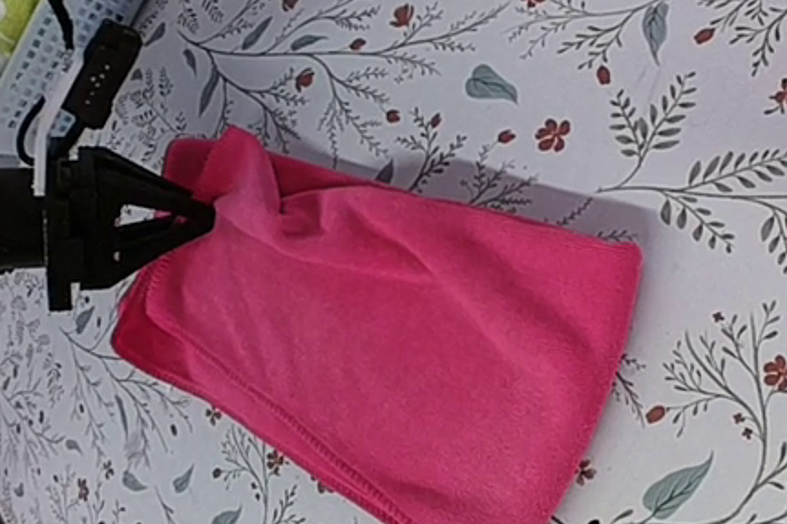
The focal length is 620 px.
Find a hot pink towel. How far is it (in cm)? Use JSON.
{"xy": [424, 347], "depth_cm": 26.8}
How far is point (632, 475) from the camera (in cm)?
22.5
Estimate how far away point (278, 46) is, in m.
0.39
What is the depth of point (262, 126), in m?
0.38
